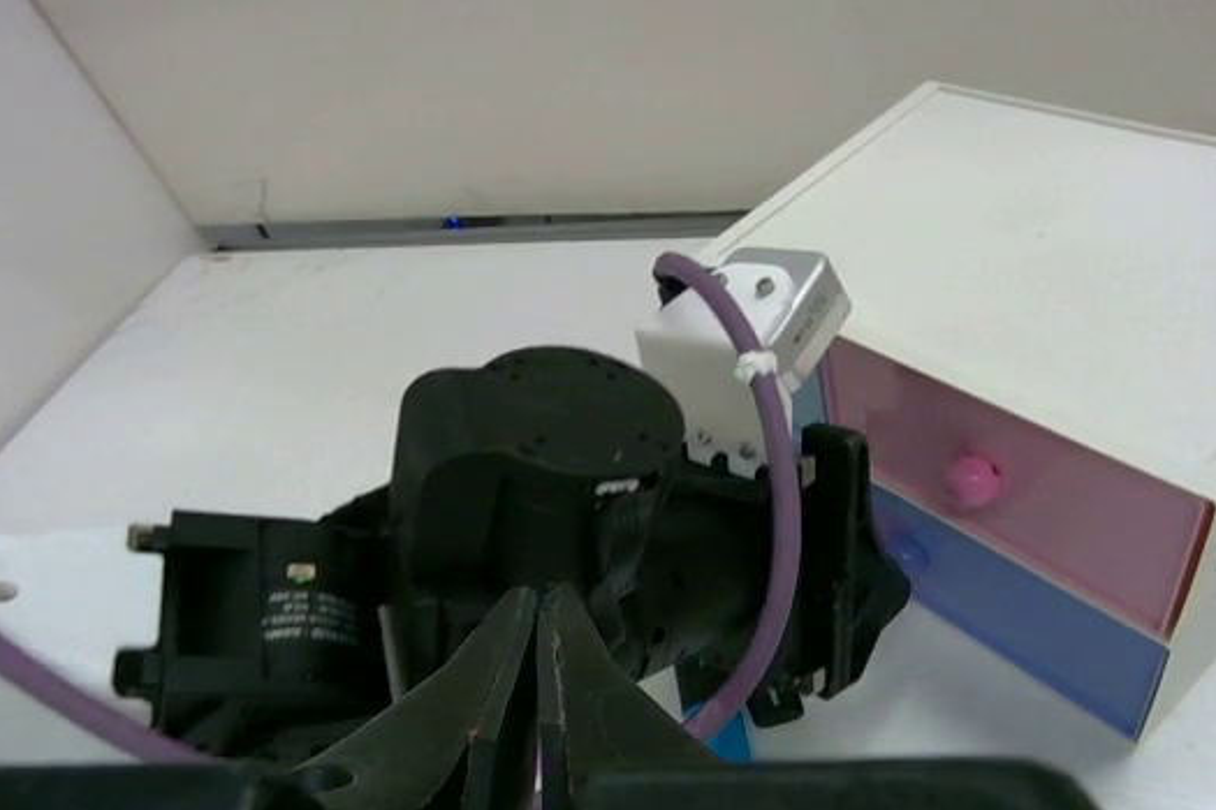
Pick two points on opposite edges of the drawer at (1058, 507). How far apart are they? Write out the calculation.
Actual span ≈ 14.8 cm
Endpoints: (825, 391), (1190, 573)
Span in pixels = √((1190 − 825)² + (573 − 391)²) = 408 px
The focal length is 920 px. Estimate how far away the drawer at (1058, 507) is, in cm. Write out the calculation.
Depth = focal length × actual span / span in pixels = 920 × 14.8 / 408 = 33.4 cm
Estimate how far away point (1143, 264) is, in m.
0.328
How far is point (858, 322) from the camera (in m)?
0.350
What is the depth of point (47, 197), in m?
0.824
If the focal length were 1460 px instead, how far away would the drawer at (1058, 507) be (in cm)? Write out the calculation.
Depth = focal length × actual span / span in pixels = 1460 × 14.8 / 408 = 53.0 cm
